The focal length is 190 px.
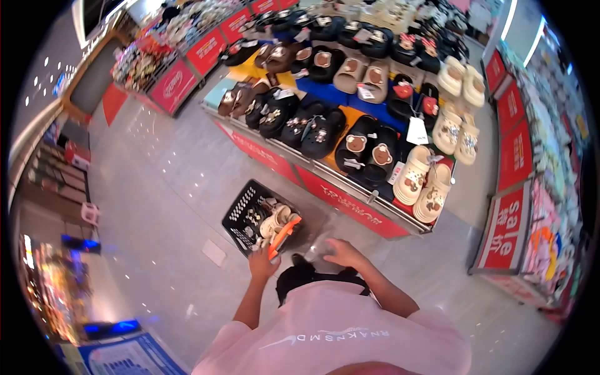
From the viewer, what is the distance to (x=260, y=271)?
0.600 m

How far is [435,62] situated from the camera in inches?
20.00

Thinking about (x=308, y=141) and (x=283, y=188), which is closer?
(x=308, y=141)

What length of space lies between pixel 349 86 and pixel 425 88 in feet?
1.179

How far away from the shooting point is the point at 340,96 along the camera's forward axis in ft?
2.597

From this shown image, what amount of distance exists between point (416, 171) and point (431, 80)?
1.510 ft

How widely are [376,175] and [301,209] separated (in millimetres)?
1122

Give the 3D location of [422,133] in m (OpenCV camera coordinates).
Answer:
(0.451, -0.206, 0.590)

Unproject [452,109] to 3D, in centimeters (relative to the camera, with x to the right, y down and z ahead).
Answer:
(63.7, -33.2, 56.9)

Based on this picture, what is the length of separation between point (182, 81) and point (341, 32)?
2.734 m

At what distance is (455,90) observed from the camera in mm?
480

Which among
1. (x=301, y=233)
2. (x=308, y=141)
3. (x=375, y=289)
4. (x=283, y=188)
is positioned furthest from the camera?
(x=283, y=188)

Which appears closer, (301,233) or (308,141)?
(308,141)

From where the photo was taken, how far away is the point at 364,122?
2.339 feet

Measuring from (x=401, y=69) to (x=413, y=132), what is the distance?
0.370 metres

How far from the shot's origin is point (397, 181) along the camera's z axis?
2.138ft

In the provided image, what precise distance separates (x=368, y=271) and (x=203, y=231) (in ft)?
5.575

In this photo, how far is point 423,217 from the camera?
23.74 inches

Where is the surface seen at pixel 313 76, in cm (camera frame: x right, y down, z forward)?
(5.3, -48.0, 72.1)

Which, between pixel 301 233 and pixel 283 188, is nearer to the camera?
pixel 301 233

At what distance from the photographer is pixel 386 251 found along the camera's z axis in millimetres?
1419

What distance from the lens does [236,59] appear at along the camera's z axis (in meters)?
0.846

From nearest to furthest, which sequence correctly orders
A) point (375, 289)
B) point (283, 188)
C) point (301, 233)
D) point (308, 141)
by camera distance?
point (375, 289) → point (308, 141) → point (301, 233) → point (283, 188)
